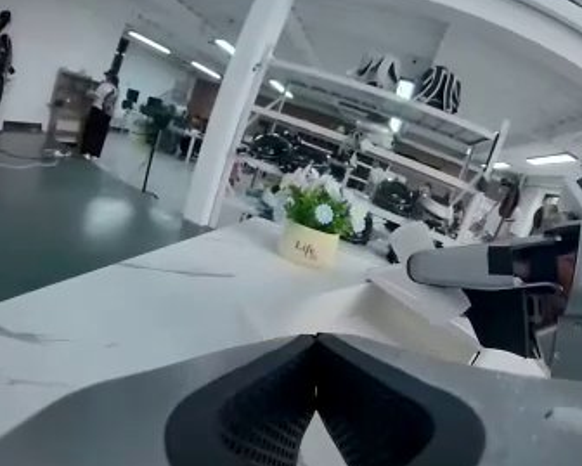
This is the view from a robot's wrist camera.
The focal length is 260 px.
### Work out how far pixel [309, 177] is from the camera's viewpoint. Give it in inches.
20.7 inches

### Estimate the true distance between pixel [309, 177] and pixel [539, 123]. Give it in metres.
4.150 metres

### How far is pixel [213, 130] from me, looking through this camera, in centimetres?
210.6 centimetres

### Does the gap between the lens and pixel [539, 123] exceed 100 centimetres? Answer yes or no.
yes

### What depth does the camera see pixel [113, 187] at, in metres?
2.594 metres

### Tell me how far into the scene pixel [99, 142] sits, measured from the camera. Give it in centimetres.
391.9 centimetres

